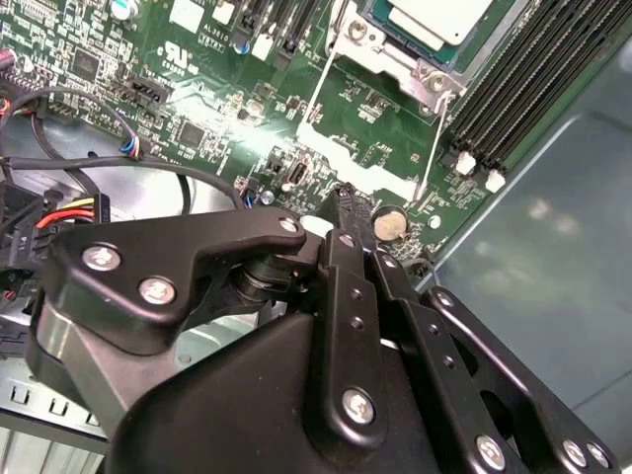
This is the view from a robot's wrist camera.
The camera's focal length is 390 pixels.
> the camera and point <167, 257> less than 100 millimeters apart? Write 1 for yes and 0 for no.
1
> how far away is point <497, 288> from the camera in this shot
I'd estimate 215 millimeters.
> Tell me how far into the scene point <440, 66> sits, measured from the camera.
It's about 186 millimeters away.
